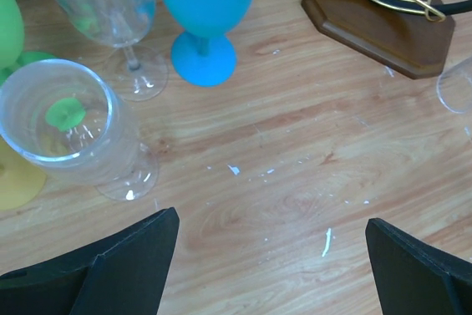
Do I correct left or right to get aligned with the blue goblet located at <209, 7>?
Pretty sure it's left.
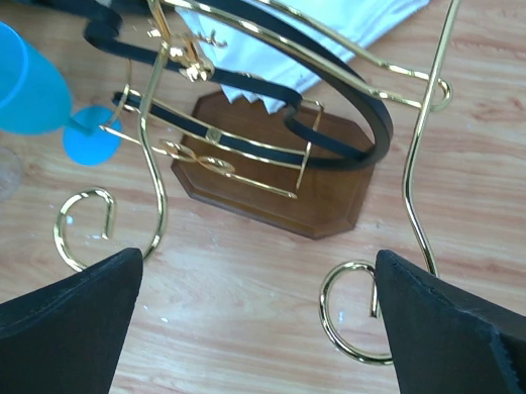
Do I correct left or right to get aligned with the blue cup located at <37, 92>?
Pretty sure it's left.
